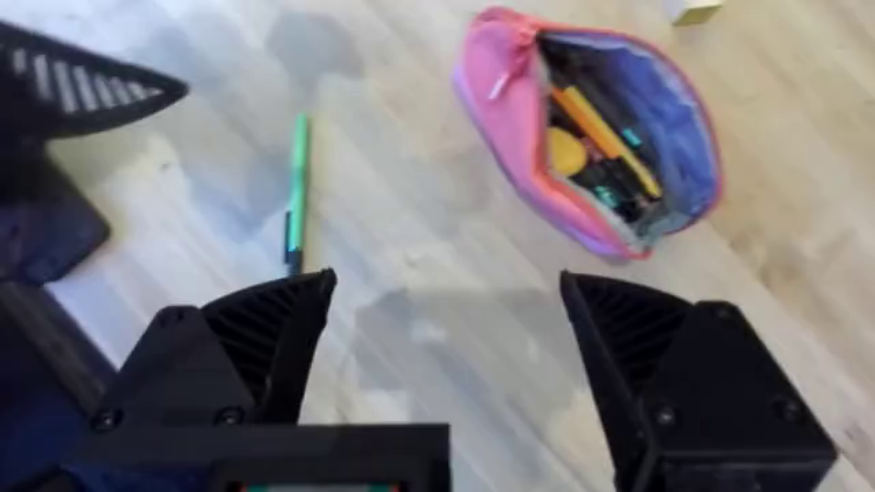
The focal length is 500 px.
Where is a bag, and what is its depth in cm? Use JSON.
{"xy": [576, 81], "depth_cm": 38.7}
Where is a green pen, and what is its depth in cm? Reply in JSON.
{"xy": [295, 213], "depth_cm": 40.8}
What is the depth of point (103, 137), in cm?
41.6
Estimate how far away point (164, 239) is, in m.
0.41
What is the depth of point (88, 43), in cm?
42.1
